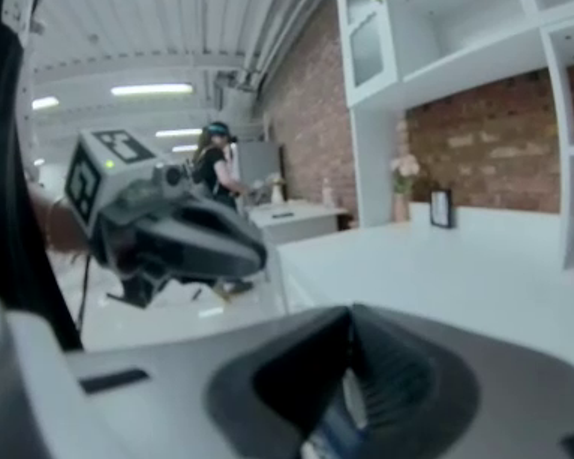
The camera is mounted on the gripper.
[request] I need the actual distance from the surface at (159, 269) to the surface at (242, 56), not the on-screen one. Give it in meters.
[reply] 3.74
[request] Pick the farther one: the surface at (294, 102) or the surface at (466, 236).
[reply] surface at (294, 102)
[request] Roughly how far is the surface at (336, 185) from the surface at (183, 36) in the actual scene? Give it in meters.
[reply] 2.79
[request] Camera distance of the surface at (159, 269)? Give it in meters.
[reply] 0.18
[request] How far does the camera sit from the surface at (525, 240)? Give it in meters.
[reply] 0.41
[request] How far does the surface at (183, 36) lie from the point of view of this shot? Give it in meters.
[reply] 2.27
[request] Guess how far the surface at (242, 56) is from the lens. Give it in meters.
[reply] 2.84
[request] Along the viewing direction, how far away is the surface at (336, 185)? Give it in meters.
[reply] 1.69
